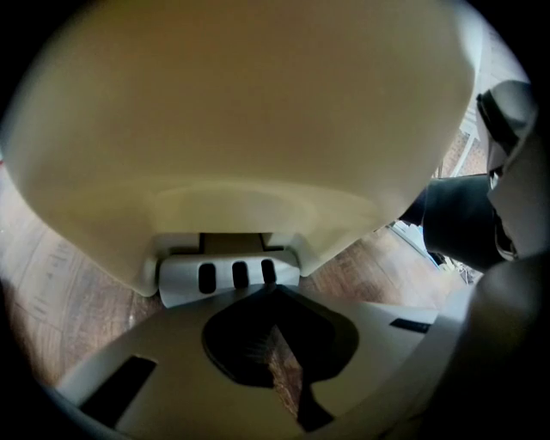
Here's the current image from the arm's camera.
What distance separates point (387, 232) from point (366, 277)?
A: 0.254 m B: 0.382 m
B: 0.382 m
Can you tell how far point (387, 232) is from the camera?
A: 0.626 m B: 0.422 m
B: 0.422 m
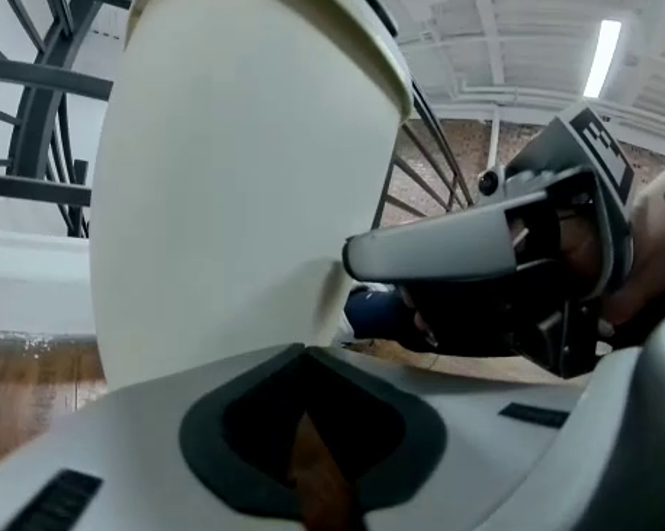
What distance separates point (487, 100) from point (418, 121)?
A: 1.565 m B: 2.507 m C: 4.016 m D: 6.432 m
A: 1.565 m
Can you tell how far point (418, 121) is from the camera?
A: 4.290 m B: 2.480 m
A: 4.290 m
